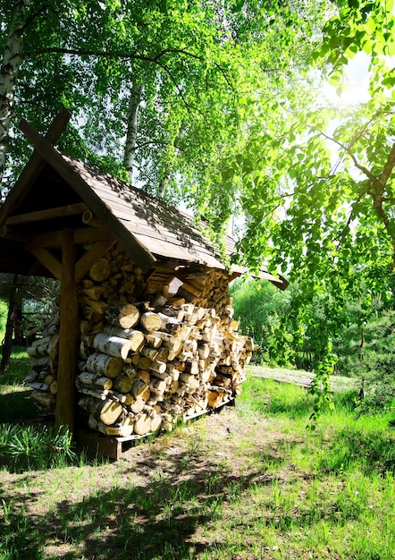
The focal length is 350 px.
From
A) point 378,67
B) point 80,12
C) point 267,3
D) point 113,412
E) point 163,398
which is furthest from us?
point 80,12

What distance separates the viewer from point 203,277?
239 inches

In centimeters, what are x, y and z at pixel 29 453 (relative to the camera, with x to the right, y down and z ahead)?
(-203, 208, 420)

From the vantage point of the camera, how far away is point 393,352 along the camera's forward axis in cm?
552

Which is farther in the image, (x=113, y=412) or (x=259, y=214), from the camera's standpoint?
(x=113, y=412)

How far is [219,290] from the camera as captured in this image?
7.39 m

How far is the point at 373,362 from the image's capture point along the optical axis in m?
5.65

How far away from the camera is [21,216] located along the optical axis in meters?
4.88

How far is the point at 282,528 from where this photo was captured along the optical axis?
3170mm

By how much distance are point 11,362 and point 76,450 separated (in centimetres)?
655

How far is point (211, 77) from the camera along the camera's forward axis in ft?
23.7

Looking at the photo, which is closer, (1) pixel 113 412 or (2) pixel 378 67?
(2) pixel 378 67

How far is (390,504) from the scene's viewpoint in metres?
3.60

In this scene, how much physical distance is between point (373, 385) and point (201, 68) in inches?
272

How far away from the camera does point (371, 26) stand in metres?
1.85

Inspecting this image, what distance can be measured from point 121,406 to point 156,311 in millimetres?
1415

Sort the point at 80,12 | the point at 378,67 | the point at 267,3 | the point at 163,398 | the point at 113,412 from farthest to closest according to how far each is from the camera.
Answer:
the point at 80,12 > the point at 163,398 > the point at 113,412 > the point at 267,3 > the point at 378,67

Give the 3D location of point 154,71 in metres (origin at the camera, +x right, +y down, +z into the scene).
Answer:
(-1.00, -4.83, 8.08)

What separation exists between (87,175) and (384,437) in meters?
6.22

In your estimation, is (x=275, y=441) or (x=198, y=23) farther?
(x=198, y=23)

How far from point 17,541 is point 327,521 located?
2701 millimetres

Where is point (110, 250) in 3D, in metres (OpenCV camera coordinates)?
(-1.25, -0.42, 5.01)

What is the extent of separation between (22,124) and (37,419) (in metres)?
4.24
